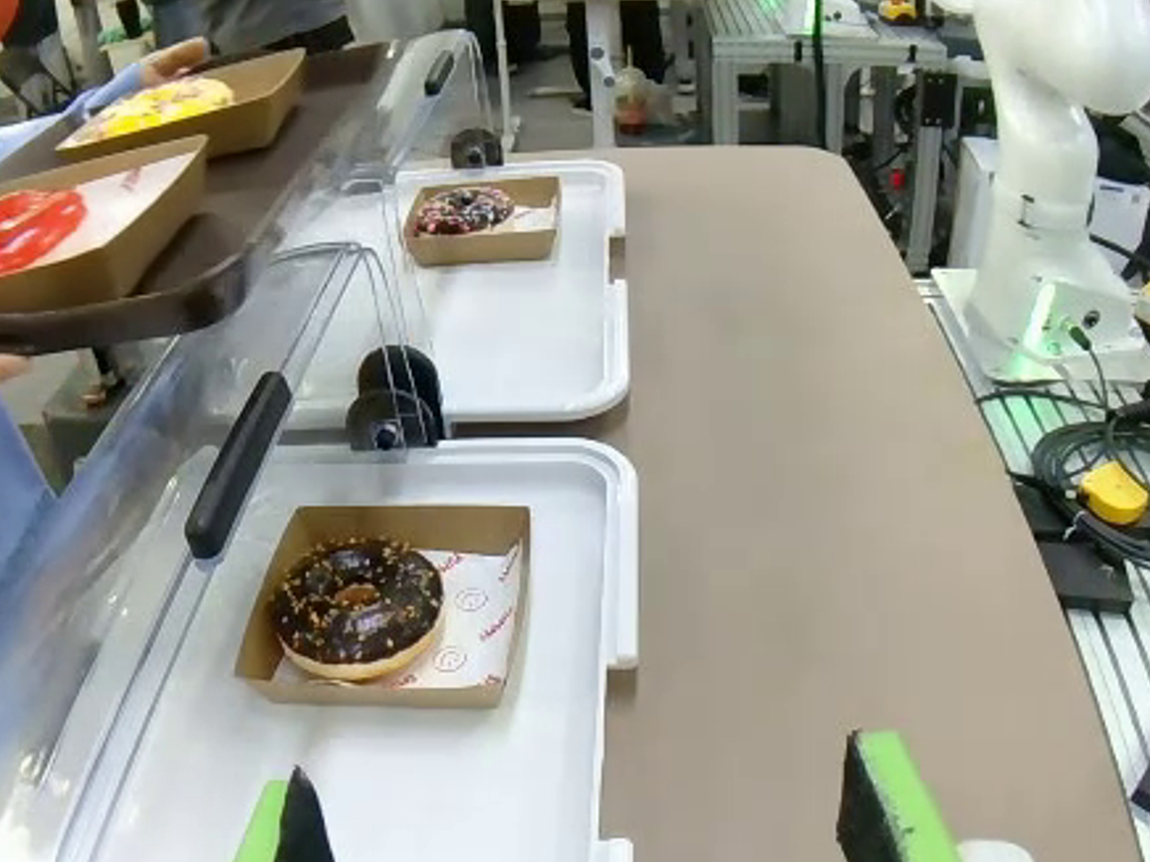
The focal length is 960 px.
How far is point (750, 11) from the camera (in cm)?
232.8
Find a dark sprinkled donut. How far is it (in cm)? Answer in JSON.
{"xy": [465, 209], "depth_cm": 86.8}
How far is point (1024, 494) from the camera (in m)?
0.74
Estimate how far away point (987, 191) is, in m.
1.92
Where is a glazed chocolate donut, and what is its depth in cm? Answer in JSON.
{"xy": [354, 610], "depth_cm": 49.8}
